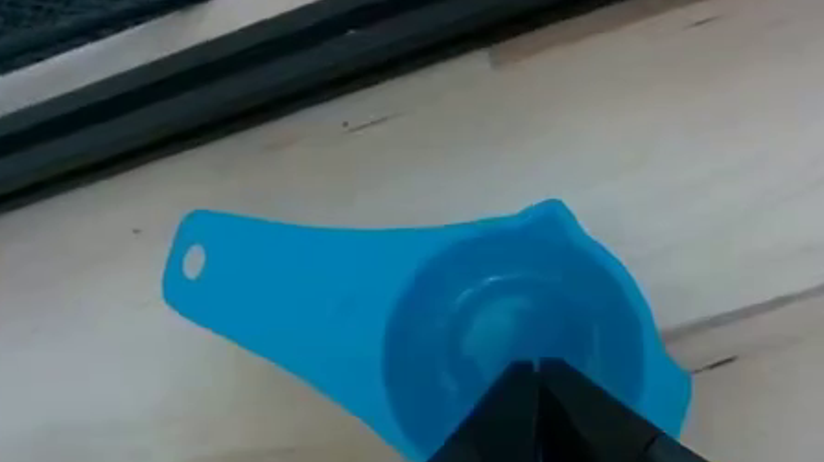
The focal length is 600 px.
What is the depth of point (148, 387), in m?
0.18
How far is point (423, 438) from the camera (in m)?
0.15
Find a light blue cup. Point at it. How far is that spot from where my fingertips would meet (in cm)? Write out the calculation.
Where the fingertips would meet: pixel (534, 386), depth ≈ 11.0 cm
Light blue cup: pixel (393, 313), depth ≈ 16.3 cm
Forward = object depth − fingertip depth = 16.3 − 11.0 = 5.3 cm
Right of the fingertips ≈ -3.3 cm
Down from the fingertips ≈ -1.1 cm
Total distance = √(forward² + right² + down²) = √(5.3² + (-3.3)² + (-1.1)²) = 6.3 cm
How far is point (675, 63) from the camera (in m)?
0.17
